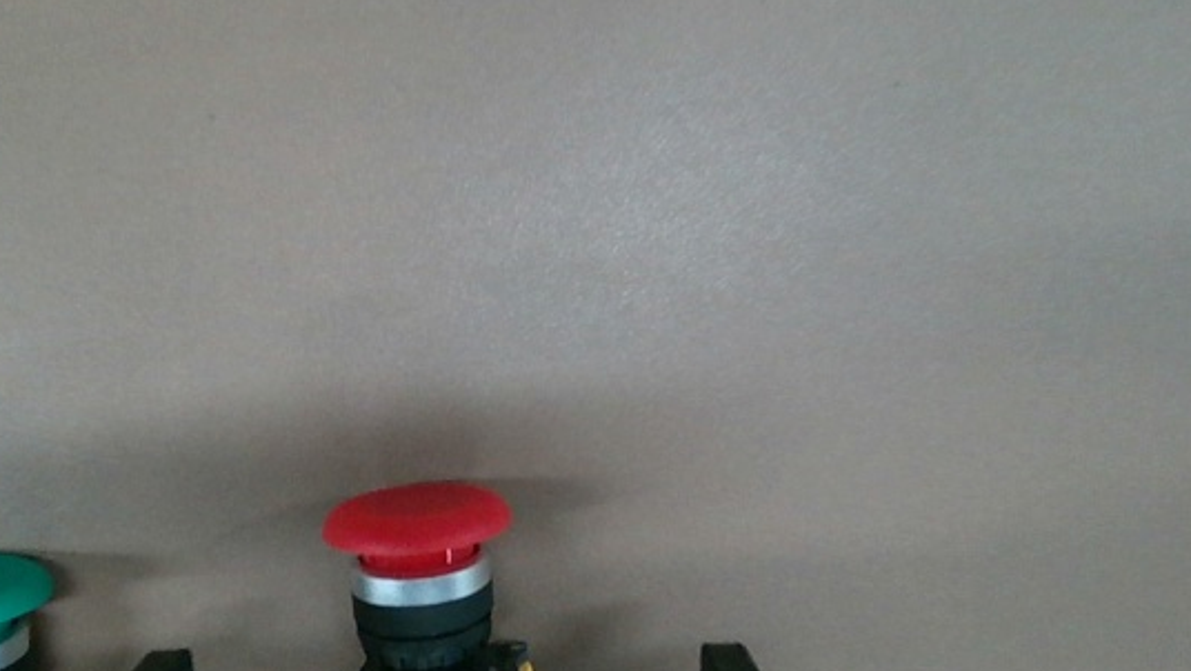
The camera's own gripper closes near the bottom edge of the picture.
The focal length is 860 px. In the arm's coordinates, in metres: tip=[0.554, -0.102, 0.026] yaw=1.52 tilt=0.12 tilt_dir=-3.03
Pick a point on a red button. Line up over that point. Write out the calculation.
Red button: at (418, 529)
Going straight down, the gripper lands at: (453, 640)
Gap right in the picture ≈ -0.006 m
Gap up in the picture ≈ 0.024 m
Picture right, in the arm's axes = (cos(yaw), sin(yaw)) = (cos(1.52), sin(1.52)) = (0.051, 0.999)
Picture up, in the arm's axes = (-sin(yaw), cos(yaw)) = (-0.999, 0.051)
Move = gap right × picture right + gap up × picture up = -0.006 × (0.051, 0.999) + 0.024 × (-0.999, 0.051) = (-0.024, -0.005) m
Target = tip + move = (0.554, -0.102) + (-0.024, -0.005) = (0.530, -0.107) m
Length of the move = √((-0.024)² + (-0.005)²) = 0.025 m
Lined up before moving (within 0.02 m)? 0.025 ≥ 0.02, so no
